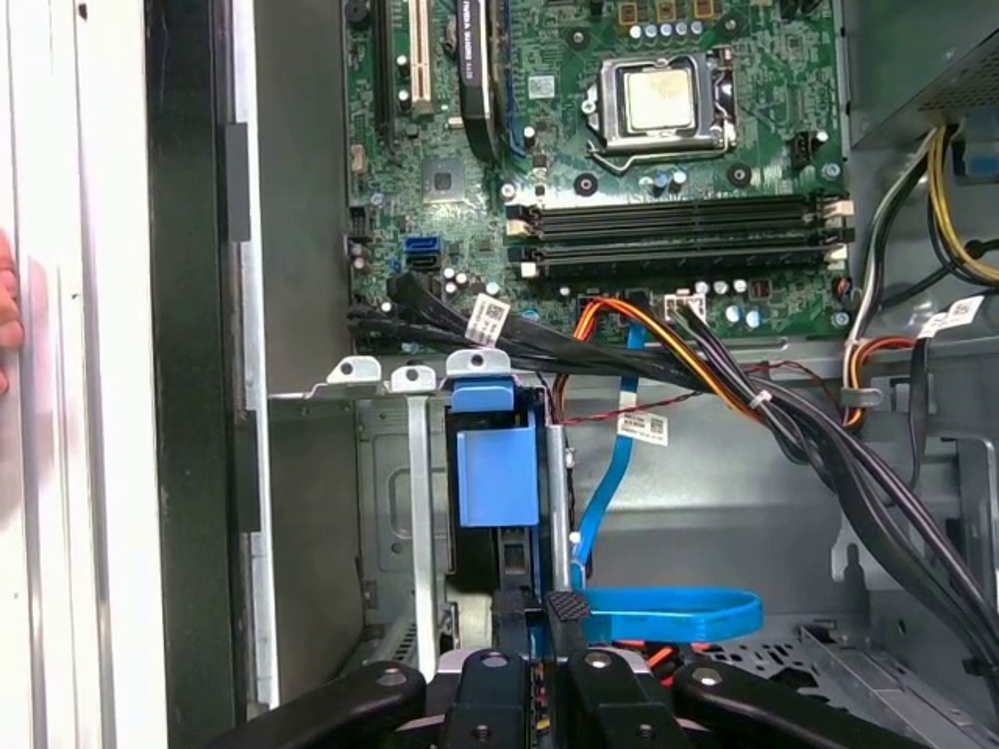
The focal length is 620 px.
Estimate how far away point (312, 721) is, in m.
0.093
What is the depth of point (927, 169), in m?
0.281
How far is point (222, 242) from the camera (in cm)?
15.9
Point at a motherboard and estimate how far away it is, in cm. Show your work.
Pixel: (556, 155)
Edge pixels: (350, 169), (843, 169)
Apparent span = 843 - 350 = 493 px
True span: about 24.4 cm
Distance = focal length * true span / apparent span = 620 * 24.4 / 493 = 30.7 cm
